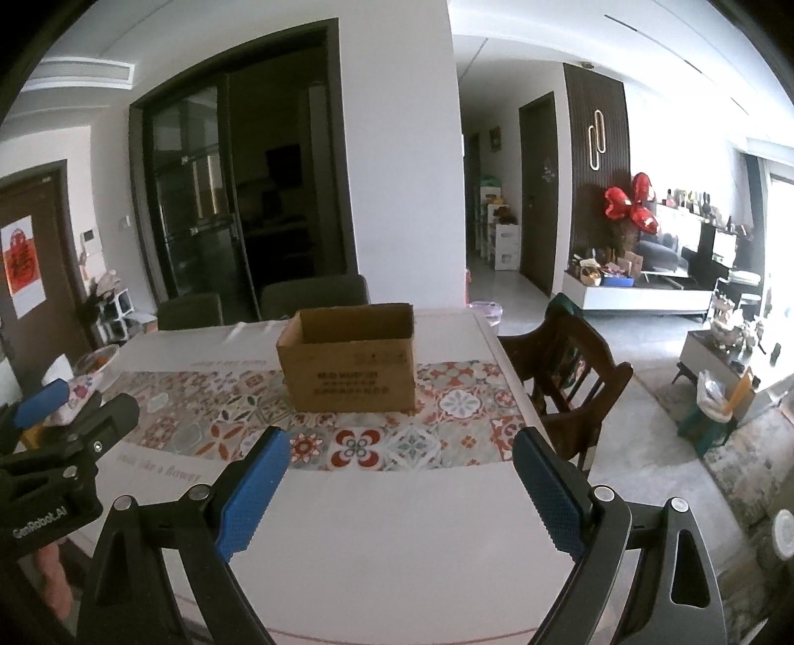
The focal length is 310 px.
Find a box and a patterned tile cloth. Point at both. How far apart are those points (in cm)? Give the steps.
Box: at (346, 359), depth ≈ 48.4 cm
Patterned tile cloth: at (467, 419), depth ≈ 51.2 cm
Offset across the image ≈ 22.9 cm
Depth offset = 51.2 - 48.4 = 2.8 cm
Straight-line distance = sqrt(offset across the image^2 + depth offset^2) = sqrt(22.9^2 + 2.8^2) = 23.1 cm
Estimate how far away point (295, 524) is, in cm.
34.7
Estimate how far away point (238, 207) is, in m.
1.56
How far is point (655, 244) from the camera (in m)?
2.09
